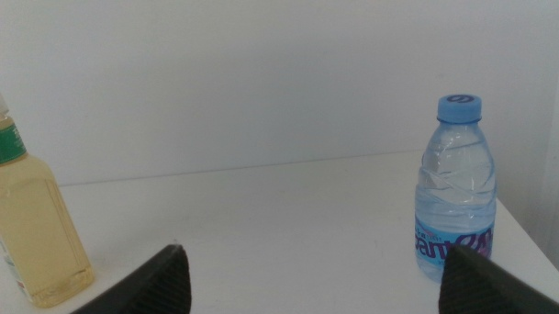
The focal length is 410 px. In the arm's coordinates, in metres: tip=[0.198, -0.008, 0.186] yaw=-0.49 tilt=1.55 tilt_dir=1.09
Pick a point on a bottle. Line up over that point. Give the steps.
Bottle: pixel (455, 187)
Going straight down, the gripper lands: below the picture
Offset right in the picture ≈ 0.115 m
Offset up in the picture ≈ 0.210 m
Picture right, in the arm's axes = (cos(yaw), sin(yaw)) = (cos(-0.49), sin(-0.49)) = (0.882, -0.471)
Picture up, in the arm's axes = (-sin(yaw), cos(yaw)) = (0.471, 0.882)
Move = offset right × picture right + offset up × picture up = 0.115 × (0.882, -0.471) + 0.210 × (0.471, 0.882) = (0.200, 0.131) m
Target = tip + move = (0.198, -0.008) + (0.200, 0.131) = (0.398, 0.123) m
Distance to move = √(0.200² + 0.131²) = 0.239 m
Lined up to begin with (within 0.02 m)? 0.239 ≥ 0.02, so no
